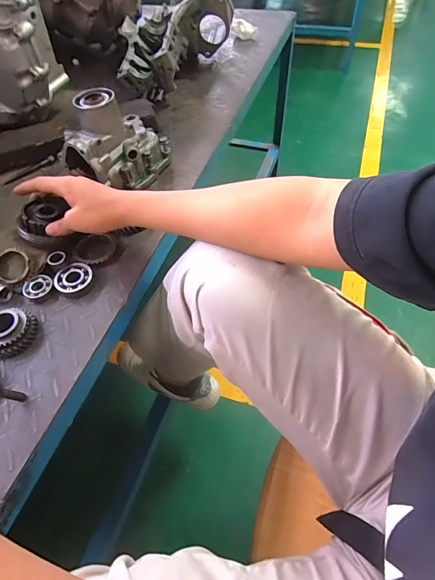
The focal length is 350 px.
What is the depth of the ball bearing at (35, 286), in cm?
48.2
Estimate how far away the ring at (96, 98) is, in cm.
54.2
